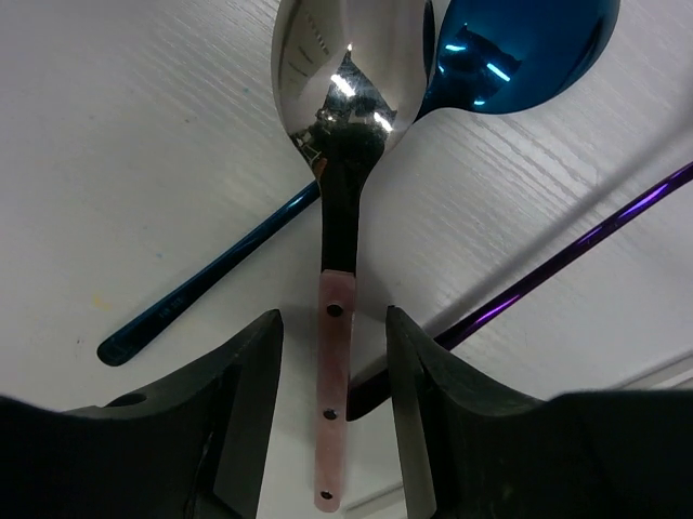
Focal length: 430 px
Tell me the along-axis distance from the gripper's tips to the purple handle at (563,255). The purple handle at (563,255): 1.0 cm.
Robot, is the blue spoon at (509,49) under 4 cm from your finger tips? nope
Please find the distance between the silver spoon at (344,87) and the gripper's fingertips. Around 7.6 cm to the silver spoon at (344,87).
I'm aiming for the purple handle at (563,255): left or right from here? Right.
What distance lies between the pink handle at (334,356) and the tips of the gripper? Estimated at 1.3 cm.
